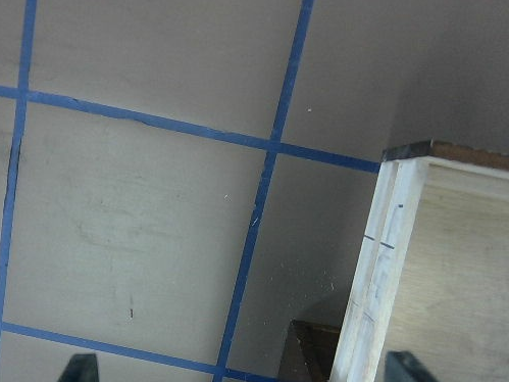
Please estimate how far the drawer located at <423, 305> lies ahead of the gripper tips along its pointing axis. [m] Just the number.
0.17

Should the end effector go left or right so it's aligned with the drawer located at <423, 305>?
right

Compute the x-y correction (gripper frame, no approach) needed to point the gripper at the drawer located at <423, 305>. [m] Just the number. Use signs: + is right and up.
(0.13, -0.04)

